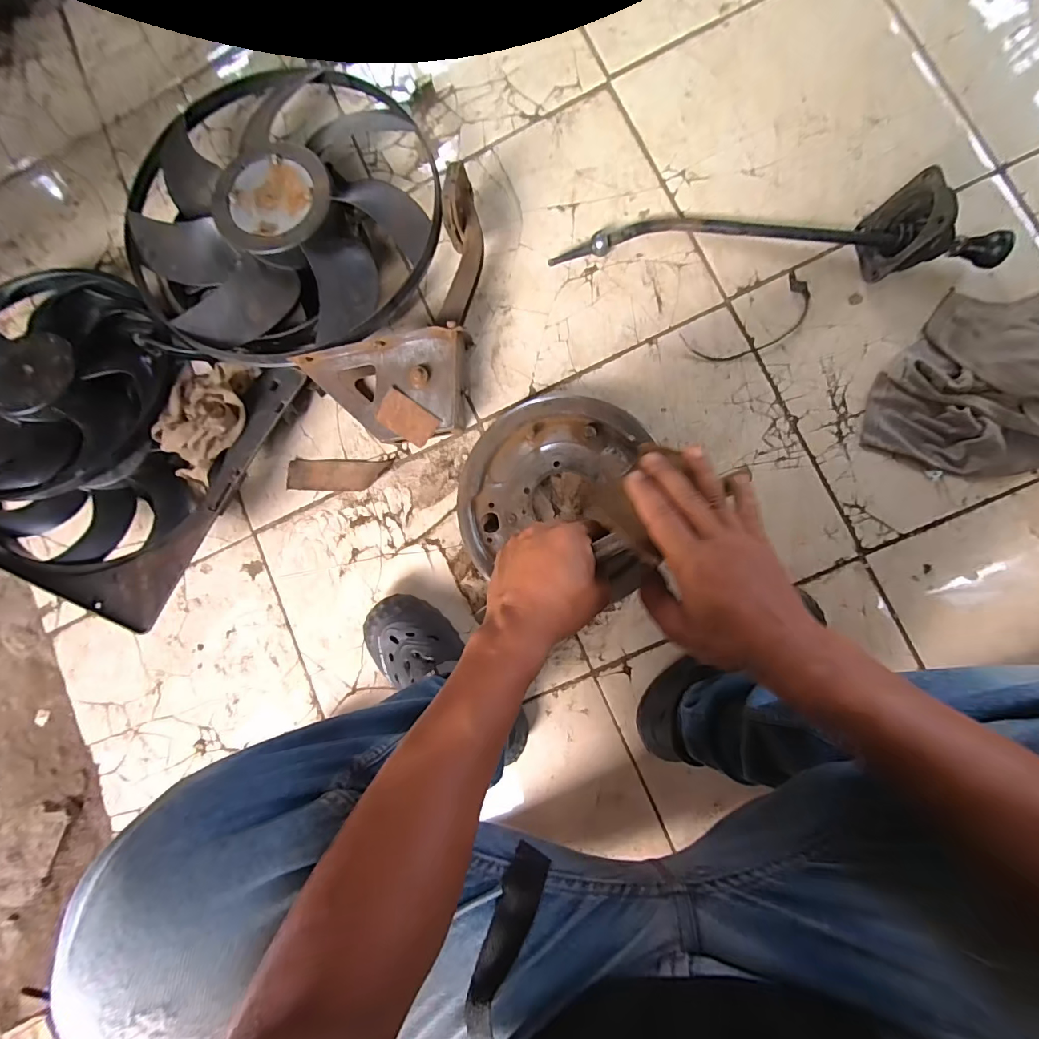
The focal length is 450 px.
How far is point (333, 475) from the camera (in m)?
0.706
